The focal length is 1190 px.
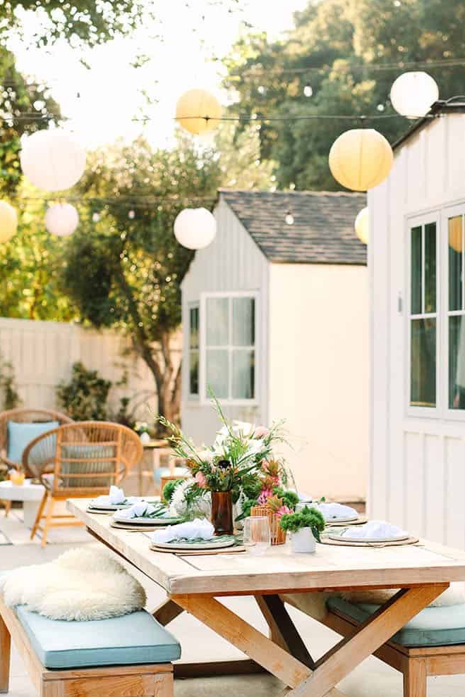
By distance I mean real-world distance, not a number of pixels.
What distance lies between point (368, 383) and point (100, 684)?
4.52 meters

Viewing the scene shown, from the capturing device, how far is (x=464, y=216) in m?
6.64

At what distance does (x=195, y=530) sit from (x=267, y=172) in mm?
15439

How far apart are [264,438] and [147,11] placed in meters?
8.73

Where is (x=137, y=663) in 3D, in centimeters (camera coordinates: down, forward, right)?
(98, 373, -29)

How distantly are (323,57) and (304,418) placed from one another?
13585 millimetres

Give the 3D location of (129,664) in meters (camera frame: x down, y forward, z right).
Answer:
(0.98, 3.72, -0.32)

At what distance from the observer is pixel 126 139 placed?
56.3 ft

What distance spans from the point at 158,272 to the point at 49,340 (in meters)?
2.72

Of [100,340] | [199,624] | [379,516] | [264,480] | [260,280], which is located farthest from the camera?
[100,340]

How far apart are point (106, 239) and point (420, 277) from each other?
10073 millimetres

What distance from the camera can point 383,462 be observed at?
25.4 feet

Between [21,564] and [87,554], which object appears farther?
[21,564]

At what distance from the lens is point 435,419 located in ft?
22.8

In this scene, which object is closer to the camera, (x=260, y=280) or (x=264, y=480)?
(x=264, y=480)

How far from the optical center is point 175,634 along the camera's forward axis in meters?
6.23

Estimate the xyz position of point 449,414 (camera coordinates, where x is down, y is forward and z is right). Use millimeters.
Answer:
(378, 6759, 1233)

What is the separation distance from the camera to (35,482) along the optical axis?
1060 centimetres

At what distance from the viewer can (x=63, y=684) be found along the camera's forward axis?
12.1 ft

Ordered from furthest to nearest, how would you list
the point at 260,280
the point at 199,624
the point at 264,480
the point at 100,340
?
the point at 100,340 → the point at 260,280 → the point at 199,624 → the point at 264,480

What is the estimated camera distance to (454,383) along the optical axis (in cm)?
675

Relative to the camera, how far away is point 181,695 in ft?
16.5

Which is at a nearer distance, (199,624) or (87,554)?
(87,554)
